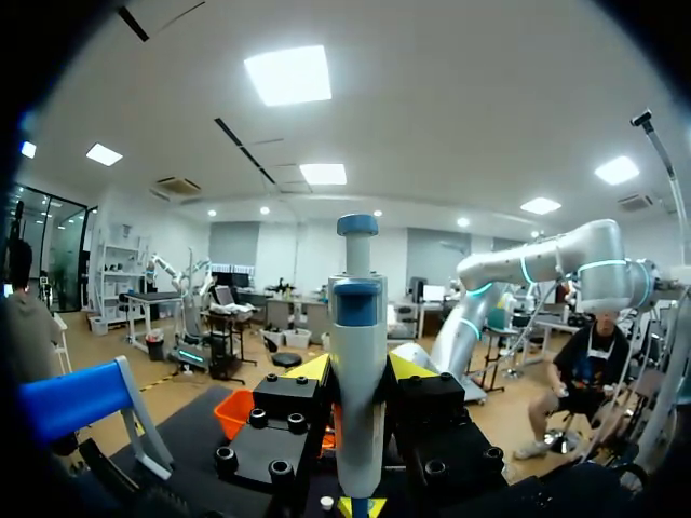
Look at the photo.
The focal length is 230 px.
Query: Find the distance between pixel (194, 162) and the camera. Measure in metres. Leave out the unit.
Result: 2.304
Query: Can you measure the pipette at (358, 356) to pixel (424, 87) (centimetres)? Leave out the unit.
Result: 197.0
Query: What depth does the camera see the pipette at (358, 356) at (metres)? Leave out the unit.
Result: 0.083
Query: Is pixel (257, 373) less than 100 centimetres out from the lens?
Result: no
